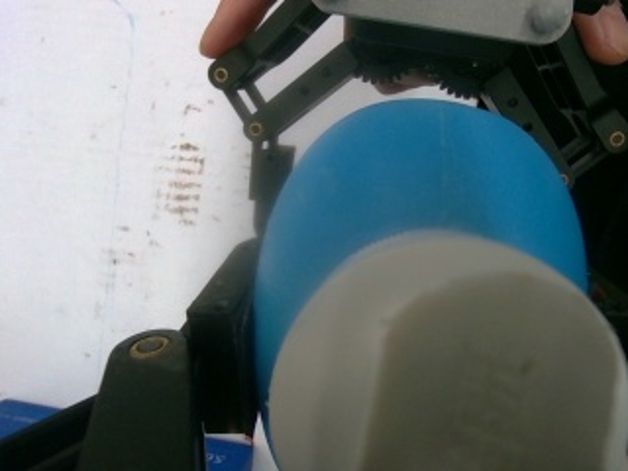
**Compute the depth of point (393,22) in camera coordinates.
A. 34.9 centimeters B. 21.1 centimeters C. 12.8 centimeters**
C.

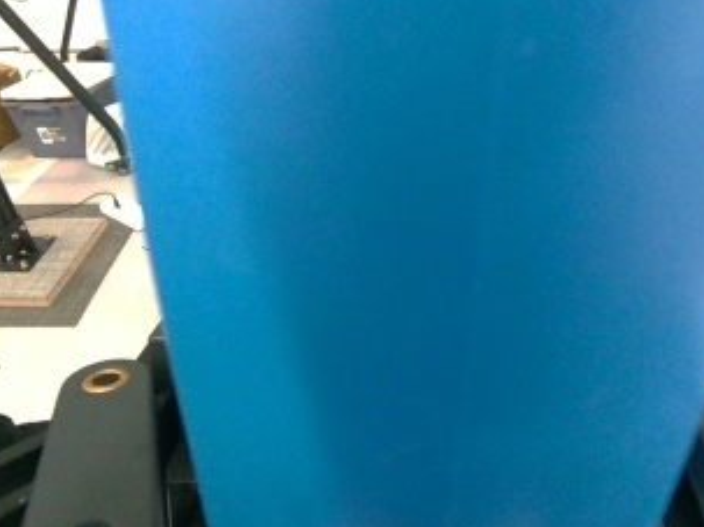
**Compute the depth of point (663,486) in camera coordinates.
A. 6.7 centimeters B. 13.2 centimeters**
A.

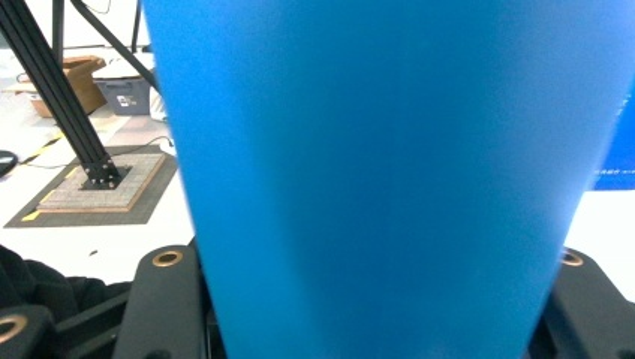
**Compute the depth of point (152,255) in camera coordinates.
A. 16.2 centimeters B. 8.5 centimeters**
B.

